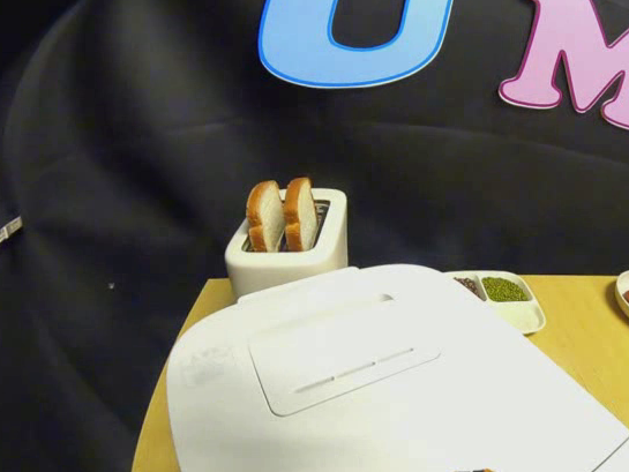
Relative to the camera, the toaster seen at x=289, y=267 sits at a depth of 15.6 inches.
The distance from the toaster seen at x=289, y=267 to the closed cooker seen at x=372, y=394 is 9.2 inches.
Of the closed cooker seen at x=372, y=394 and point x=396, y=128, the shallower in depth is the closed cooker seen at x=372, y=394.
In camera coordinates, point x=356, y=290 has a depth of 10.9 inches.
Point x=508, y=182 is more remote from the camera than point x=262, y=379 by 14.1 inches.
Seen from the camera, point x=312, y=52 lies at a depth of 19.8 inches.
